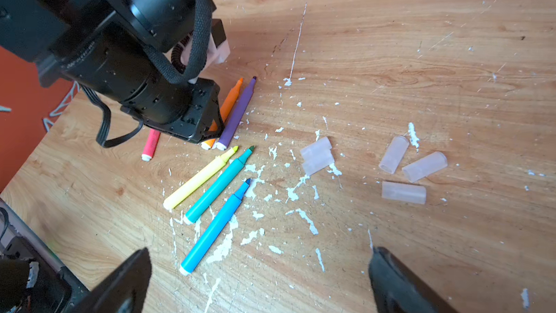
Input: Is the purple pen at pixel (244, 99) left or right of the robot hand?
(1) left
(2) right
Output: 1
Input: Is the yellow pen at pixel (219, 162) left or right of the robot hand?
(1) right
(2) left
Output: 2
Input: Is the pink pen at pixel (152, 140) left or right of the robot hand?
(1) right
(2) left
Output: 2
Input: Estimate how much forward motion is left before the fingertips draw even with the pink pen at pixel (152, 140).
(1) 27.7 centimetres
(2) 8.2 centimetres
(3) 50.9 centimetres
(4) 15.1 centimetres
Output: 1
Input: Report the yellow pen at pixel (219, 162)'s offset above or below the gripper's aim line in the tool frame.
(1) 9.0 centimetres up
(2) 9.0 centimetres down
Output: 2
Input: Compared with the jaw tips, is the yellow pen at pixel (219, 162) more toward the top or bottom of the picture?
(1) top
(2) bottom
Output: 1
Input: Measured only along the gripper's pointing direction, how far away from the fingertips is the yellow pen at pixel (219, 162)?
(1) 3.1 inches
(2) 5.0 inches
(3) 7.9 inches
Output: 3
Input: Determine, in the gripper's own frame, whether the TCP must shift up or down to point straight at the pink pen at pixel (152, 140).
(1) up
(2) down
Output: 2
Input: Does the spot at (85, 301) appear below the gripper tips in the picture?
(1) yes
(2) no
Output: 1
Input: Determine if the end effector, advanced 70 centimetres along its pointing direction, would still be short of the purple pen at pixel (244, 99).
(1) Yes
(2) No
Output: 2
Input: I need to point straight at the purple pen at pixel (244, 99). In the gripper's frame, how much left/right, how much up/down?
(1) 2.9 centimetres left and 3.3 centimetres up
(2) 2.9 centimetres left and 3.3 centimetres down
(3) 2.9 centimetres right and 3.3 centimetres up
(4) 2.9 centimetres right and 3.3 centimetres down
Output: 2
